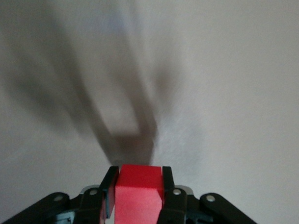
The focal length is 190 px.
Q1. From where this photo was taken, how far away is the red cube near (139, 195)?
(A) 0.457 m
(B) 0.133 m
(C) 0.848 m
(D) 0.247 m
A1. (B) 0.133 m

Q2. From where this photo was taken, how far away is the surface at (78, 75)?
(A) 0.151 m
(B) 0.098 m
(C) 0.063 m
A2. (A) 0.151 m

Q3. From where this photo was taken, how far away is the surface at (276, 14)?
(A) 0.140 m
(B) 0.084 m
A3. (A) 0.140 m

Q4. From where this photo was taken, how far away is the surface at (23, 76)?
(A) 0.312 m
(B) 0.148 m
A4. (B) 0.148 m

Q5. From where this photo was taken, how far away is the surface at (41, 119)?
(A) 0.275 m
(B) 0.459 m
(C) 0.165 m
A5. (C) 0.165 m

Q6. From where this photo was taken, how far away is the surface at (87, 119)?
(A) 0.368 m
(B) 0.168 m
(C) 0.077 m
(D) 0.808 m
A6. (B) 0.168 m

